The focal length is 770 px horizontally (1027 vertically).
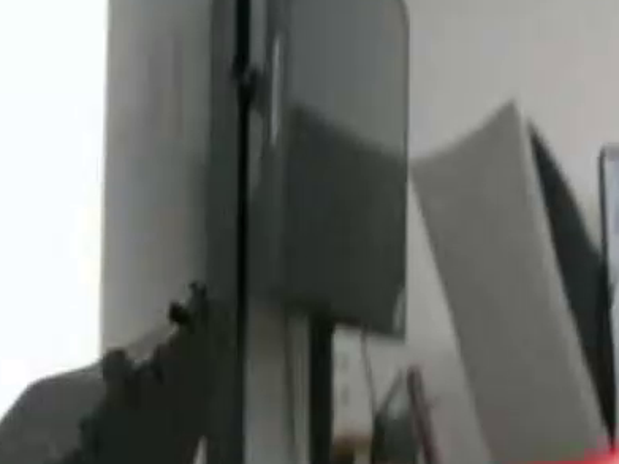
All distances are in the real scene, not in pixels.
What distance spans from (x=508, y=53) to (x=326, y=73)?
191.3cm

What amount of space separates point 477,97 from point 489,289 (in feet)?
3.454

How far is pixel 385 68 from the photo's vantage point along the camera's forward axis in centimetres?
136.1

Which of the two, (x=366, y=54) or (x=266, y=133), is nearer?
(x=266, y=133)

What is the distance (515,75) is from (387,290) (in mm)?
1549

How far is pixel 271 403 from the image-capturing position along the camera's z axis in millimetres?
1213

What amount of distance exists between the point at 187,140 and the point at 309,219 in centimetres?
28.6

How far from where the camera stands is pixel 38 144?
0.954m

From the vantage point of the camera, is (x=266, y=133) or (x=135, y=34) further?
(x=135, y=34)

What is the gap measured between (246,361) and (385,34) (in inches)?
21.60

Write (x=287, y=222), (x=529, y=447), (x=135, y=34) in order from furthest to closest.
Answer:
(x=529, y=447) → (x=135, y=34) → (x=287, y=222)

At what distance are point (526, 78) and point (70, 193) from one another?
2085 millimetres

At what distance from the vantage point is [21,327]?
0.934 m

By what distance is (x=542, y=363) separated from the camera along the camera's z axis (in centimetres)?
174.4

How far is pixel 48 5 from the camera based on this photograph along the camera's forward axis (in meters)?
0.970

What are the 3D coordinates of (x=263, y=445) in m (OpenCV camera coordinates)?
(-0.063, 0.239, 1.176)

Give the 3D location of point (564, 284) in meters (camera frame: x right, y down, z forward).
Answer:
(0.568, 0.084, 1.658)

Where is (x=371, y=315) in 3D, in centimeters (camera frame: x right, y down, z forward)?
(10.2, 10.1, 125.2)

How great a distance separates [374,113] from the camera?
126.9 centimetres

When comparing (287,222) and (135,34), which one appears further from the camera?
(135,34)

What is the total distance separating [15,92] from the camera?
968 mm

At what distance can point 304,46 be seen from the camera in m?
0.897

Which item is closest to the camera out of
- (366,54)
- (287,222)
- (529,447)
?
(287,222)
